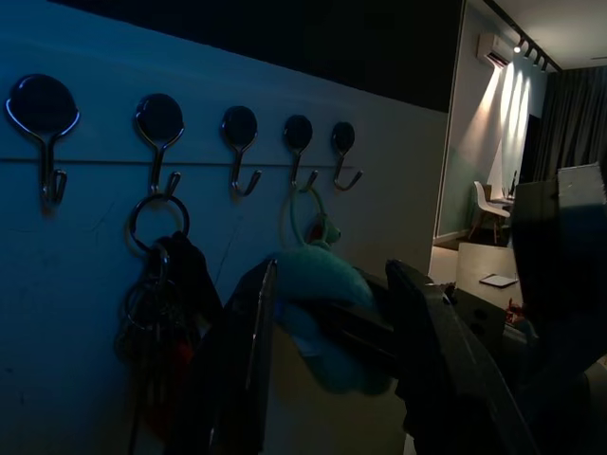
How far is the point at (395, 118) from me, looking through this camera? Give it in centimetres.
29.1 cm.

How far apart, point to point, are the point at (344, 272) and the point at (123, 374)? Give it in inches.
4.0 in.

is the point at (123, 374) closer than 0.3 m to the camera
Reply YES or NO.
YES.

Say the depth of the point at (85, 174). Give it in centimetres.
13.2 cm.

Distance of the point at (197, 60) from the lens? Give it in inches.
6.3 in.

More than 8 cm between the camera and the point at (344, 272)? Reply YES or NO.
YES.

